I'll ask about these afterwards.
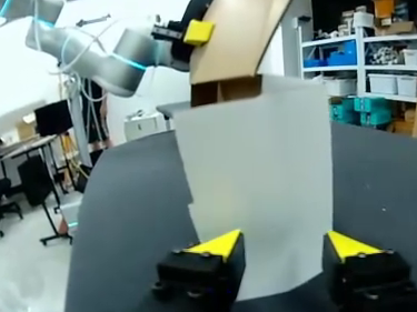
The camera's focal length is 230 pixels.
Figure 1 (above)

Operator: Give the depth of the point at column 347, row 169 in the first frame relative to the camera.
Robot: Approximately 316 millimeters.
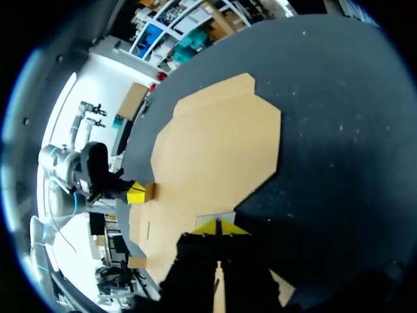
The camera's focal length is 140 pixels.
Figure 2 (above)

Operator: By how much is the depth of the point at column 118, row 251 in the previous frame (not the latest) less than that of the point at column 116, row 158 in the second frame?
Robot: 1834 millimeters.
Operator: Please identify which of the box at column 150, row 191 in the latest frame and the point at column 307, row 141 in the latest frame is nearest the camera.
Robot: The point at column 307, row 141 in the latest frame.
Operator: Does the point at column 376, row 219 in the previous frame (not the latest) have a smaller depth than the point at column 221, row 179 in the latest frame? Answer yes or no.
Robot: No.
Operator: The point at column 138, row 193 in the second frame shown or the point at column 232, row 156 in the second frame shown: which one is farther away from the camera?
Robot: The point at column 138, row 193 in the second frame shown.
